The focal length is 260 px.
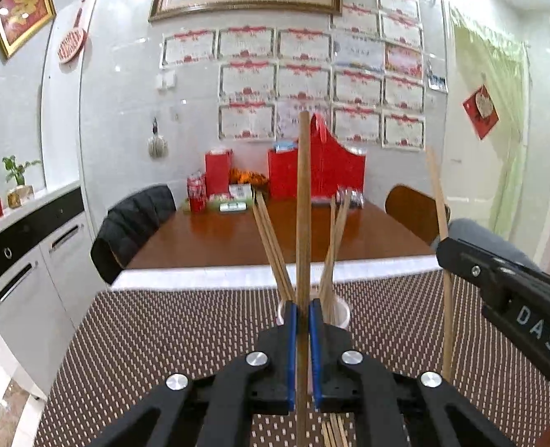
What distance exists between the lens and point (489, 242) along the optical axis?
0.522 metres

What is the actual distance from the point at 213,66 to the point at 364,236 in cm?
100.7

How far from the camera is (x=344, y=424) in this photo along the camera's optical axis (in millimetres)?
217

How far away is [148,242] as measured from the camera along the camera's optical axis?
26.97 inches

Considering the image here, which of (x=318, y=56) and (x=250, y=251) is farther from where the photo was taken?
(x=318, y=56)

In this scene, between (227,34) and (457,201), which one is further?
(457,201)

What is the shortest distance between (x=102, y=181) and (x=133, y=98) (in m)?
0.468

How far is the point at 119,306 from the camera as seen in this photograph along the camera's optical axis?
0.406 meters

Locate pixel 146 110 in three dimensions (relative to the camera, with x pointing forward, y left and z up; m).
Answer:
(1.065, 0.643, 0.565)

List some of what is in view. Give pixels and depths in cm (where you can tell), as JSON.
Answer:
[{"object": "white cabinet", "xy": [19, 265]}, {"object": "wooden chopstick", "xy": [303, 215]}, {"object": "brown dotted tablecloth", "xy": [164, 332], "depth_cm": 36.2}, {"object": "pink cup", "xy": [341, 313], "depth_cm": 26.8}, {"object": "wooden table", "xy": [222, 240], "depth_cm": 69.4}]

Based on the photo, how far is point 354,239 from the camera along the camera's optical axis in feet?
2.259

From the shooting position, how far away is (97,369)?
0.870ft

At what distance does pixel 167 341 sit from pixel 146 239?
0.540 metres

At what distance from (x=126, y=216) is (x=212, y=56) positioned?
2.706 feet

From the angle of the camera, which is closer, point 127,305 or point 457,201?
point 127,305

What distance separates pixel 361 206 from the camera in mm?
981

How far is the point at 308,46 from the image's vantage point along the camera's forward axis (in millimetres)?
1013

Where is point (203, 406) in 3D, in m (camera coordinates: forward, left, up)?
(0.059, 0.023, -0.053)
